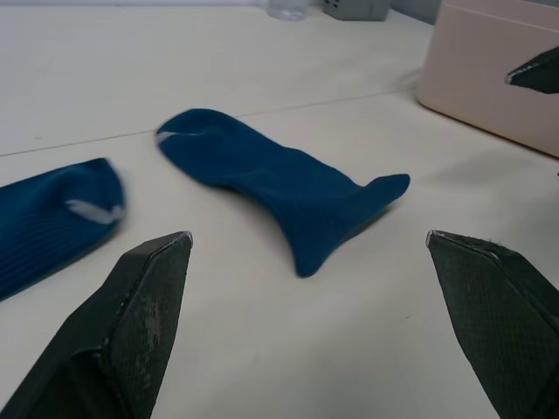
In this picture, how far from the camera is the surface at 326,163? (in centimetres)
27.4 centimetres
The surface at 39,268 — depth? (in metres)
0.167 metres
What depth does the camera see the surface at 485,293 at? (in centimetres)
7.4 centimetres
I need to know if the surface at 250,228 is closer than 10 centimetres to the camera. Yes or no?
No
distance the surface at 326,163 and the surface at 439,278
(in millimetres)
188 millimetres
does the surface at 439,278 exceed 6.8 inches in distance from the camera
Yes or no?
No
